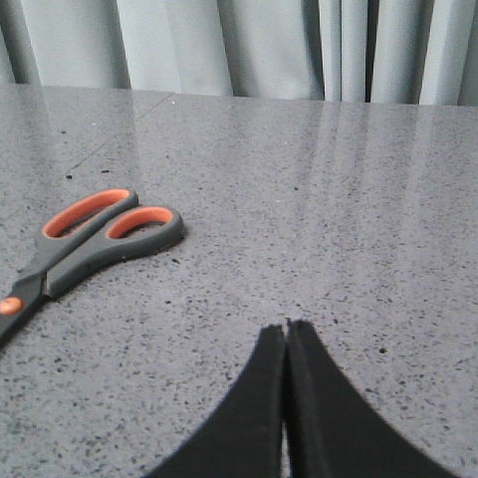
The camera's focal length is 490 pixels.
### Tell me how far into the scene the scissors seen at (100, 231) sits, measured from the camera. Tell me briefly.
Roughly 28.7cm from the viewpoint.

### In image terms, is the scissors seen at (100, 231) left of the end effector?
Yep.

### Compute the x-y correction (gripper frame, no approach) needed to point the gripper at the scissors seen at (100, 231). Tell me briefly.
The gripper should go 10.9cm to the left and 3.1cm down.

